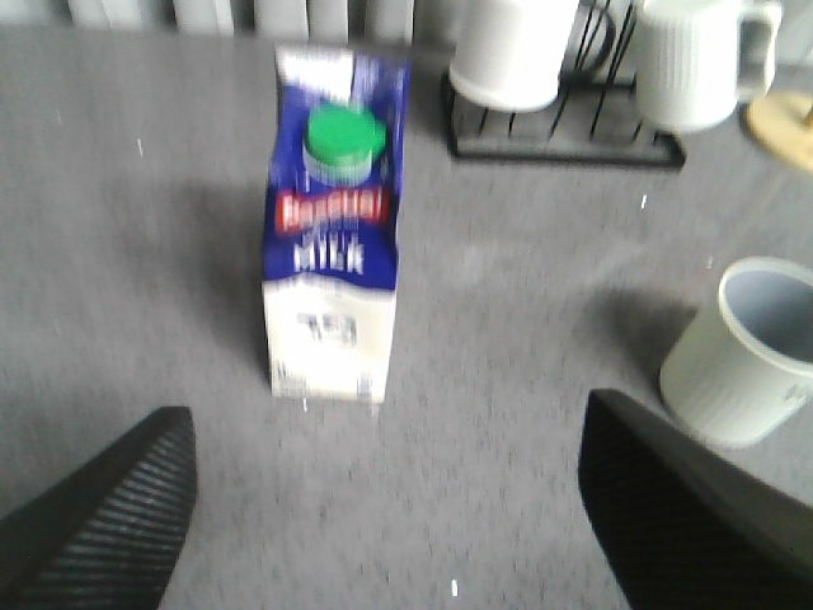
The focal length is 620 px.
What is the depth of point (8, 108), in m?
0.57
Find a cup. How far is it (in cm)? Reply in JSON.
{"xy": [738, 371], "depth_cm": 37.2}
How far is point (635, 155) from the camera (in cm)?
61.9
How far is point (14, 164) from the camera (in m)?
0.53
